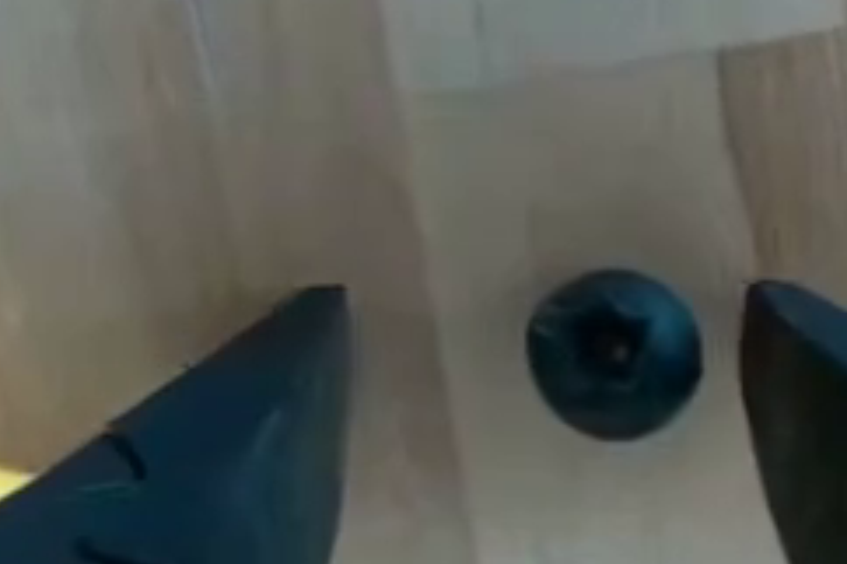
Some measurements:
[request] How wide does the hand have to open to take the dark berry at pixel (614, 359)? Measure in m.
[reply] 0.017 m.
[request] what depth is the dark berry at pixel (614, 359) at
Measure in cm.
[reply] 10.7 cm.
